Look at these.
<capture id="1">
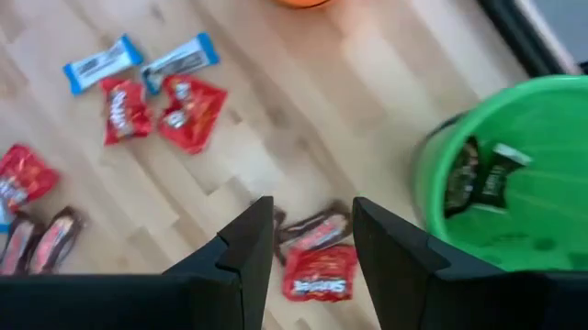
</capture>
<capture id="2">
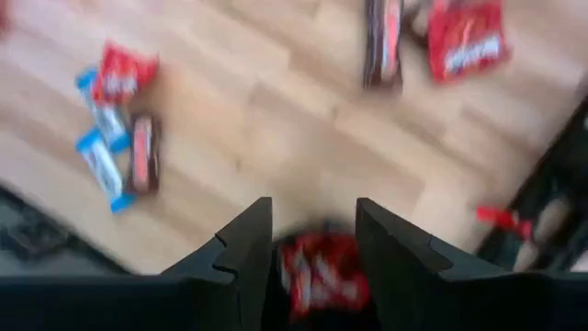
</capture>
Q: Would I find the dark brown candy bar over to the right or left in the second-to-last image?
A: left
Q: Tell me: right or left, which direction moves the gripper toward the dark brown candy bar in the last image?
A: right
